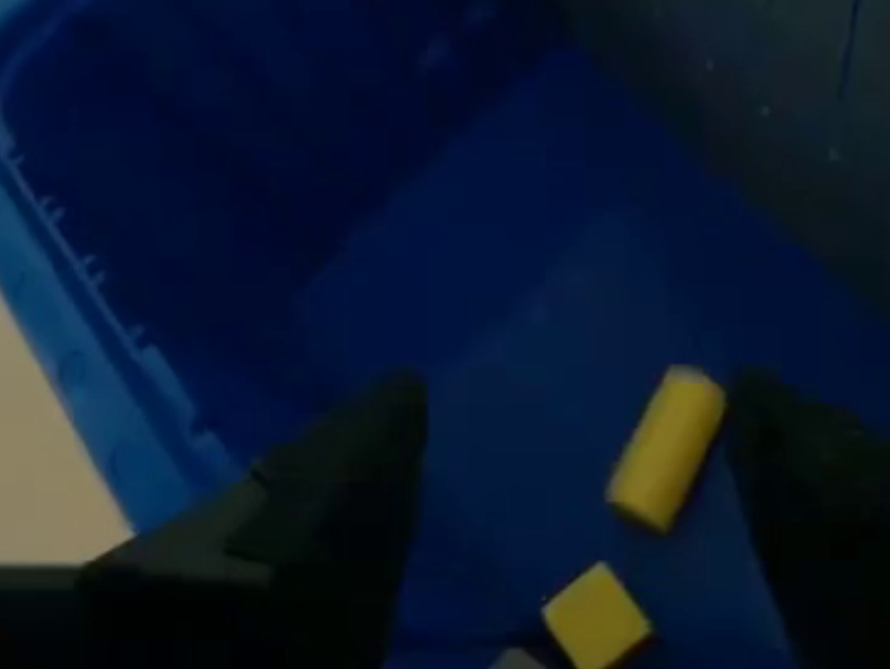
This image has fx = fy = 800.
Q: If the yellow cylinder at column 667, row 448 were pushed directly toward the centre of the photo, which way would it move in the image, left or right?
A: Left.
Q: Dragging the yellow cylinder at column 667, row 448 to the left in the image: away from the centre or toward the centre?
A: Toward the centre.
Q: Which way should the camera pan to push the yellow block at column 596, row 623 further from the centre of the view, right or left?
A: Left.
